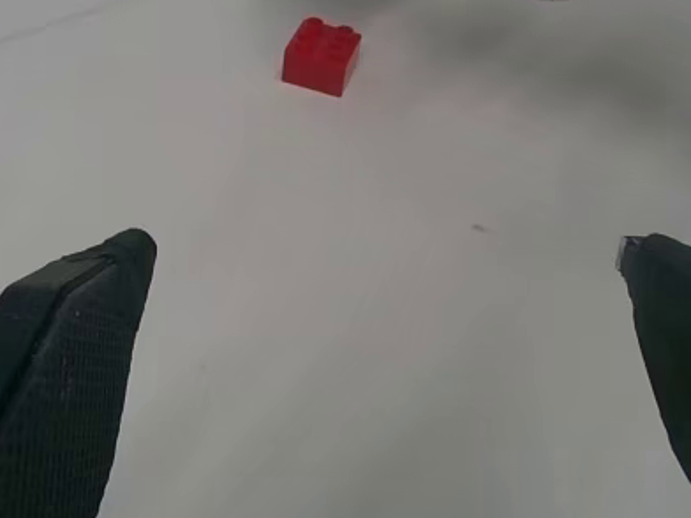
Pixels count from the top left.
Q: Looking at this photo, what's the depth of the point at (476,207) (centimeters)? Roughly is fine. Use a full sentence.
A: Relative to the camera, the point at (476,207) sits at a depth of 30 cm.
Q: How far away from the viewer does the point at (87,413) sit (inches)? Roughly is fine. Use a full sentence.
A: The distance from the camera to the point at (87,413) is 3 in.
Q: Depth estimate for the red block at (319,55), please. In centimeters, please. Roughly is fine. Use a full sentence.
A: The red block at (319,55) has a depth from the camera of 32 cm.
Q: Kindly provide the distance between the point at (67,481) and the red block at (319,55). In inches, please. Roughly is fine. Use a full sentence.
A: The actual distance between the point at (67,481) and the red block at (319,55) is close to 11 in.
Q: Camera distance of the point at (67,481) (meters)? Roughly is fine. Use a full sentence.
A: Relative to the camera, the point at (67,481) sits at a depth of 0.07 m.
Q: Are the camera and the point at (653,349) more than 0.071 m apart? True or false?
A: true
